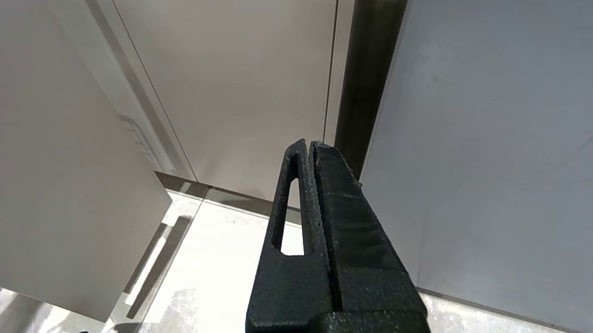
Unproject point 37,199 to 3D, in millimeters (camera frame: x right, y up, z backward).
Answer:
(-361, -46, -449)

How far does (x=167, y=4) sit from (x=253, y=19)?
4.69 inches

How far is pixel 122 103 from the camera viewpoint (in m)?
0.643

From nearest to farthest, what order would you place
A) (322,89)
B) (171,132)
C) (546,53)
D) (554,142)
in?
(546,53) < (554,142) < (322,89) < (171,132)

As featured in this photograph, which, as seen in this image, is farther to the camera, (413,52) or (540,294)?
(540,294)

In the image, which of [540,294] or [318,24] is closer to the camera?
[318,24]

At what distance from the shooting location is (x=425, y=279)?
0.672 meters

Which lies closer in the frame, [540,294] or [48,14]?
[48,14]

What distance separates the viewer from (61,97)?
44.5cm

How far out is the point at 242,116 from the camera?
1.875ft

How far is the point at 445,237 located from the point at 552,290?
8.52 inches

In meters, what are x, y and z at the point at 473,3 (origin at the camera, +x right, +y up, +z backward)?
(0.133, 0.123, -0.254)

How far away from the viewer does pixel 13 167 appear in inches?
15.94

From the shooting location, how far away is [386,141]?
0.395 meters

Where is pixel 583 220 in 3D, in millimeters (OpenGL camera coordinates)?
(341, -64, -406)

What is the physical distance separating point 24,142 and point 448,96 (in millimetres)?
502

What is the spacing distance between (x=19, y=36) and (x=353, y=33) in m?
0.391

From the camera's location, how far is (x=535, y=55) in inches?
10.67

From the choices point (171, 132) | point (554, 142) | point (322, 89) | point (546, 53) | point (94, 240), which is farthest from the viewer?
point (171, 132)

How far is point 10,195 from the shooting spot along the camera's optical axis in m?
0.409

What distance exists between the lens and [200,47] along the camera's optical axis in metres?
0.471

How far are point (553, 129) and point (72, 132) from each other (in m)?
0.595

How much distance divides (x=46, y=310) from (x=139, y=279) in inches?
8.54
